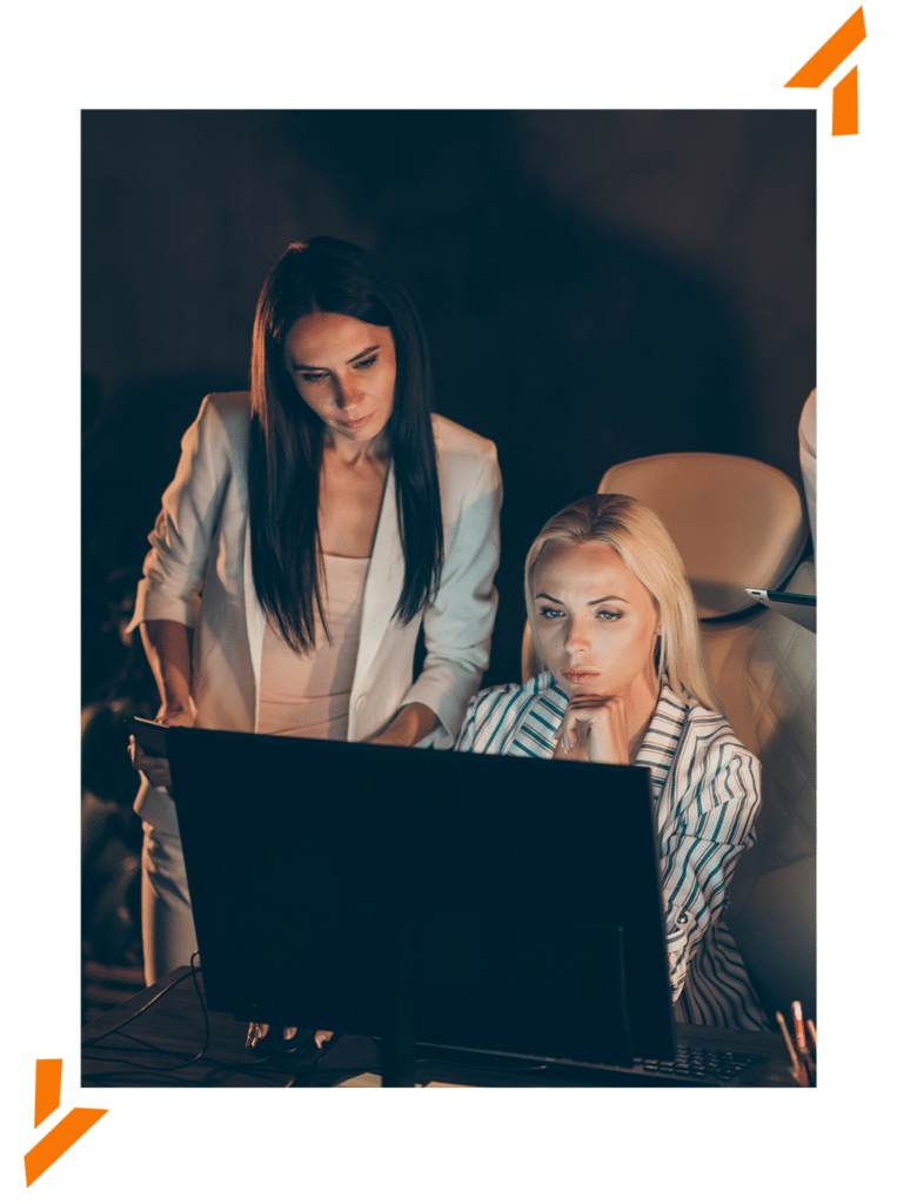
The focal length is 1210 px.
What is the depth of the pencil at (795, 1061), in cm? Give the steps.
Opposite edges: (781, 1013), (802, 1087)
Real span parallel to the image plane ≈ 16.4 cm
Span in the image = √((802 − 781)² + (1087 − 1013)²) = 77 px
Distance from the camera = focal length × real span / span in the image = 1210 × 16.4 / 77 = 257.7 cm
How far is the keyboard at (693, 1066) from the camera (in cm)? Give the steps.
Opposite edges: (600, 1069), (766, 1058)
Real span parallel to the image plane ≈ 32.6 cm
Span in the image = √((766 − 600)² + (1069 − 1058)²) = 166 px
Distance from the camera = focal length × real span / span in the image = 1210 × 32.6 / 166 = 237.6 cm
